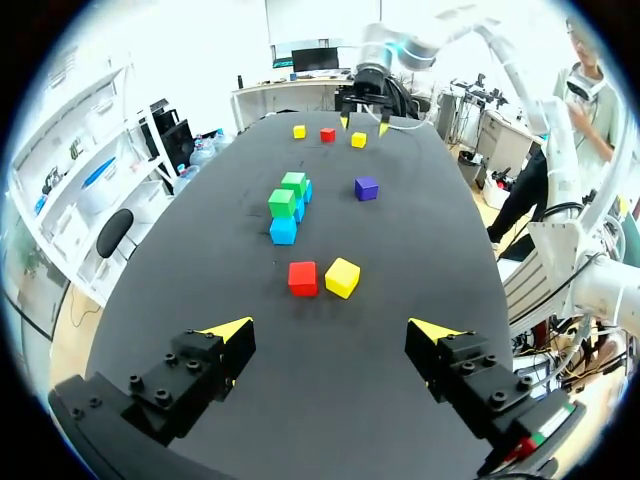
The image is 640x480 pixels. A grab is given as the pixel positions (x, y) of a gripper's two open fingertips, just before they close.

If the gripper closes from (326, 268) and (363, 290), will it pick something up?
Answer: Yes

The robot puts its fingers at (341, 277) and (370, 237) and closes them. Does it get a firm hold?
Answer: No

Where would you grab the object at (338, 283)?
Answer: [[332, 306], [350, 260]]

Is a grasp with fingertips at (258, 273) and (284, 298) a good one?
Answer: No

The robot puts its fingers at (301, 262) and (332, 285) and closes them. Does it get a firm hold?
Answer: No

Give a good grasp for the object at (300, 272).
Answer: [[304, 310], [305, 259]]

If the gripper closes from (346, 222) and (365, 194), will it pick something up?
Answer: No

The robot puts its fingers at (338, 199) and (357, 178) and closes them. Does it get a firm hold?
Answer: No

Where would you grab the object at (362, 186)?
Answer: [[346, 196], [382, 188]]

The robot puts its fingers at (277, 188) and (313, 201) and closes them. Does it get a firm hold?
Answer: Yes

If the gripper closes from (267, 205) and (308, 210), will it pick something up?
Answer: Yes

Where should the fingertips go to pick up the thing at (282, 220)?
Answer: [[266, 204], [311, 207]]

